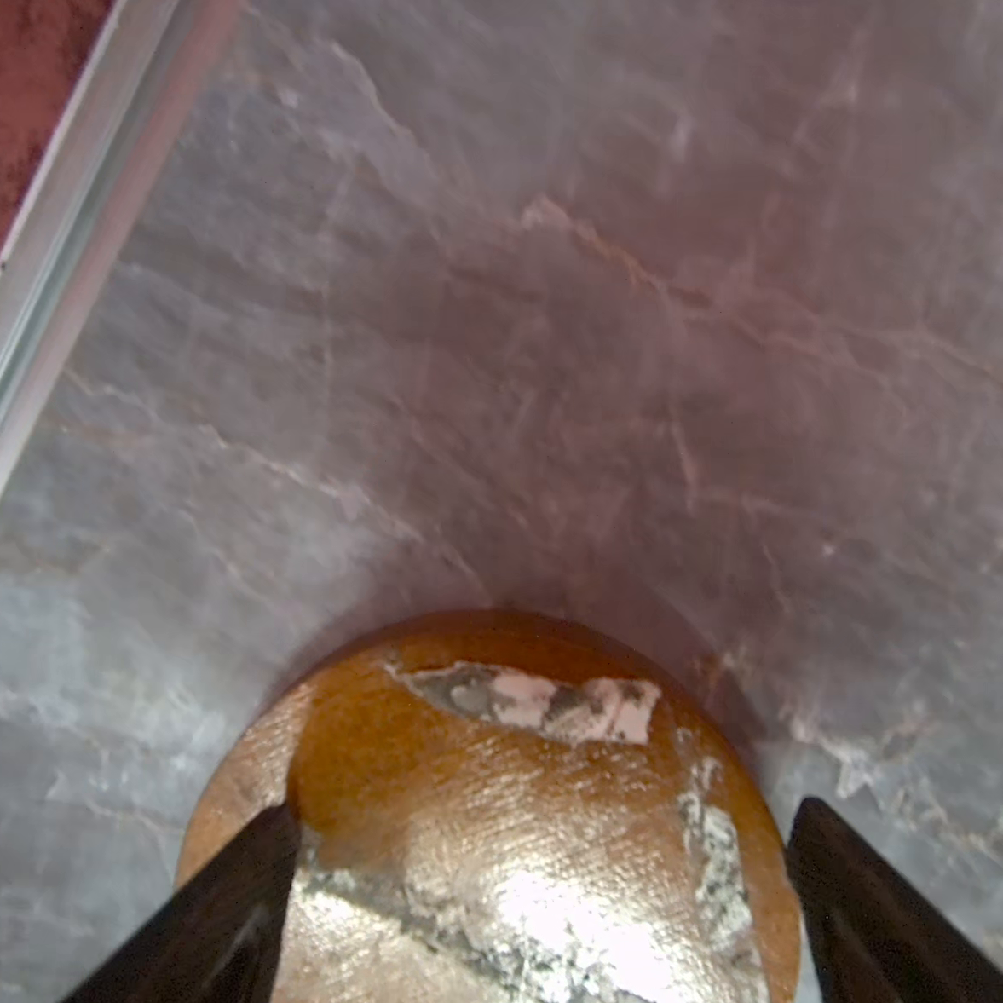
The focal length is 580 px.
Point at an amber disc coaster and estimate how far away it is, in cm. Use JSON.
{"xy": [508, 842], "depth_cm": 9.2}
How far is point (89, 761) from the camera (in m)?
0.11
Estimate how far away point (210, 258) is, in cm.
9.9
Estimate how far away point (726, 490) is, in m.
0.10
